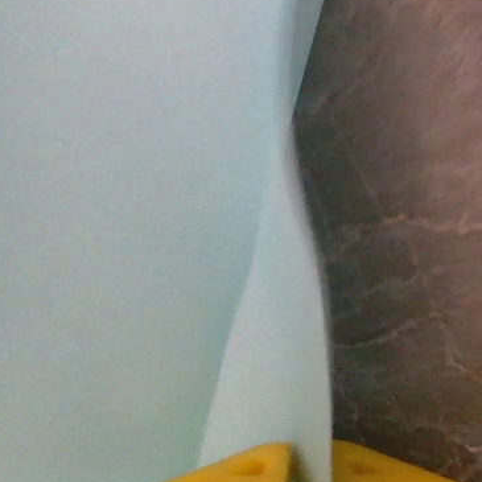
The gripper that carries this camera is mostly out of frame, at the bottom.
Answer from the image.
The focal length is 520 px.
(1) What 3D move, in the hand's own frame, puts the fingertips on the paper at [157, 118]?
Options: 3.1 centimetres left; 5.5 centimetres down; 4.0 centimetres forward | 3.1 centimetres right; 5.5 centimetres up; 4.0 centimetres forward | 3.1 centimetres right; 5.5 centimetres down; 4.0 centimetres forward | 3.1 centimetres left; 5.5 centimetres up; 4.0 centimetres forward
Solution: 3.1 centimetres left; 5.5 centimetres up; 4.0 centimetres forward
